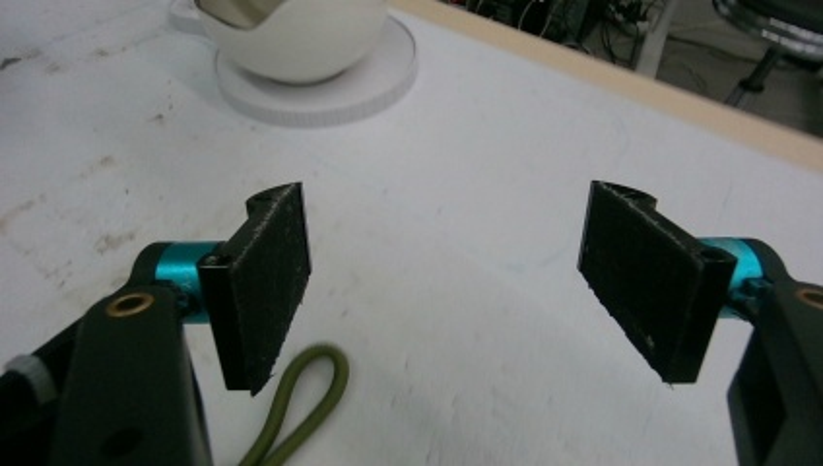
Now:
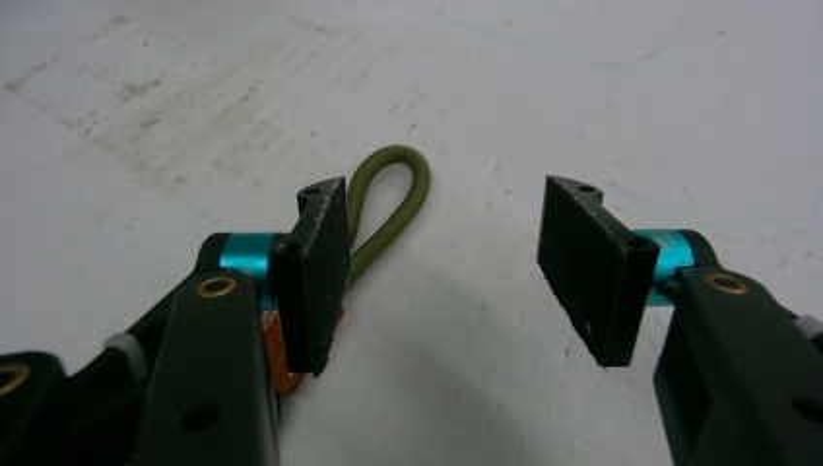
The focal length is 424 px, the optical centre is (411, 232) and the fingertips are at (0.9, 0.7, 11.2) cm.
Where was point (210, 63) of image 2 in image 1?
[181, 220]
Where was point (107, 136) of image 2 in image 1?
[80, 291]
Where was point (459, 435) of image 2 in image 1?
out of view
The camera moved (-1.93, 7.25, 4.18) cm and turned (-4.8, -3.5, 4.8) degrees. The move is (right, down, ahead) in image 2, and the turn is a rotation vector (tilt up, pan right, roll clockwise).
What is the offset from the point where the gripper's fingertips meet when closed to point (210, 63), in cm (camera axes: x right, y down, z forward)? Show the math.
Match in image 1: (181, 220)
Lens distortion: small
With the camera's turn undone = (181, 220) rotated by (4.8, 3.5, -4.8) degrees = (211, 203)
Shift in y = 203 - 63 = 140 px
Pixels from centre = 203 - 232 = -29 px
Depth = (focal length * move down - pixels from centre * move ahead) / shift = (424 * 7.25 - (-29) * 4.18) / 140 = (3074 - (-121.22)) / 140 = 3195.22 / 140 = 22.8 cm
Right of the camera = (x - centre x) * depth / focal length = (210 - 411) * 22.8 / 424 = -10.8 cm
Down from the camera = (y - centre y) * depth / focal length = (63 - 232) * 22.8 / 424 = -9.1 cm
From the fingertips = (right, down, depth) - fingertips = (-10.8, -9.1, 22.8) - (0.9, 0.7, 11.2) = (-11.7, -9.8, 11.6) cm
Is that point where the fingertips would close? no
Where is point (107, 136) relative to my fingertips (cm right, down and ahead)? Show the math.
Match in image 1: (80, 291)
Lens distortion: small
With the camera's turn undone = (80, 291) rotated by (4.8, 3.5, -4.8) degrees = (127, 278)
Shift in y = 278 - 136 = 142 px
Pixels from centre = 278 - 232 = 46 px
Depth = (focal length * move down - pixels from centre * move ahead) / shift = (424 * 7.25 - 46 * 4.18) / 142 = (3074 - 192.28) / 142 = 2881.72 / 142 = 20.3 cm
Right of the camera = (x - centre x) * depth / focal length = (107 - 411) * 20.3 / 424 = -14.6 cm
Down from the camera = (y - centre y) * depth / focal length = (136 - 232) * 20.3 / 424 = -4.6 cm
From the fingertips = (right, down, depth) - fingertips = (-14.6, -4.6, 20.3) - (0.9, 0.7, 11.2) = (-15.5, -5.3, 9.1) cm
Is that point where the fingertips would close? no
